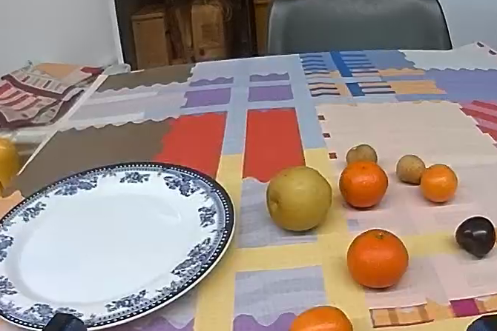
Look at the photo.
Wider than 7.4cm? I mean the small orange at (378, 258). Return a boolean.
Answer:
False
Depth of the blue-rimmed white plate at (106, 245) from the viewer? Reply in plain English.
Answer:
The distance between the lens and the blue-rimmed white plate at (106, 245) is 34.0cm.
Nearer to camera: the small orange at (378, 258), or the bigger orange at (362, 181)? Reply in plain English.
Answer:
Between the small orange at (378, 258) and the bigger orange at (362, 181), the lens is nearest to the small orange.
